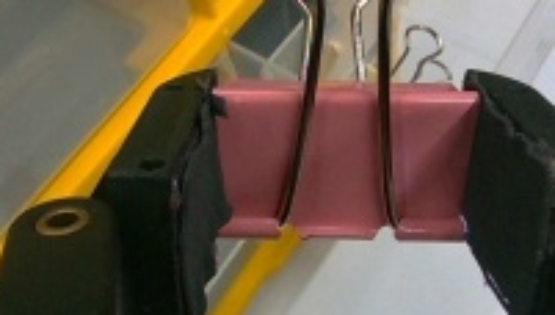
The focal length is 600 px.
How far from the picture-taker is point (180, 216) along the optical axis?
7.9 centimetres

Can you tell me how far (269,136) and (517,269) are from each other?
0.042 metres

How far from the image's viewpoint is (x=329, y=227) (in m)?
0.108

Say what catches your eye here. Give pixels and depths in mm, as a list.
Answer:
- pink binder clip [338,158]: 100 mm

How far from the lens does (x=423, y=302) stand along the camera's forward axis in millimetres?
360

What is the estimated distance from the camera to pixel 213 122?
95 millimetres

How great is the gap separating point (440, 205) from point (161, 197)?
0.170 ft

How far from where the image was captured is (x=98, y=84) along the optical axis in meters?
0.173

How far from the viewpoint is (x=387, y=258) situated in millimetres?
374

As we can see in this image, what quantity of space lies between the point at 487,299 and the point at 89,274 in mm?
333

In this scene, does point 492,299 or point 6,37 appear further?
point 492,299

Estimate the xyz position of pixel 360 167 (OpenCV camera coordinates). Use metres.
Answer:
(0.014, 0.001, 0.100)

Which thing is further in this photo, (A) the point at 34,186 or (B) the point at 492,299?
(B) the point at 492,299

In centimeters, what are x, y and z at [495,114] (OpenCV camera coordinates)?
(3.3, -0.7, 9.0)

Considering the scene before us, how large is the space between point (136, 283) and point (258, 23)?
6.24 inches

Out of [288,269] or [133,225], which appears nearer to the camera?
[133,225]

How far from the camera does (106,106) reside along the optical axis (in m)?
0.180

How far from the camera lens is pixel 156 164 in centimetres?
7.9
